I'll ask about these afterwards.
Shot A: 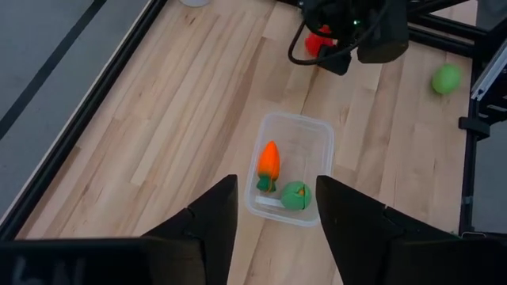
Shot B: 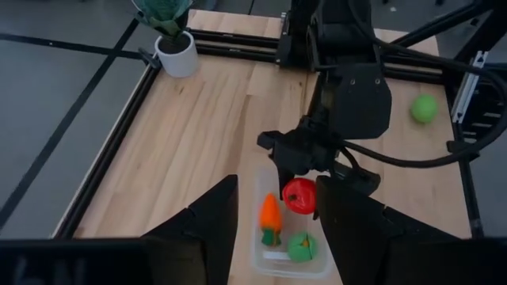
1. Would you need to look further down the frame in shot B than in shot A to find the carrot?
yes
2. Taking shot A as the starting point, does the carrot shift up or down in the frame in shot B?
down
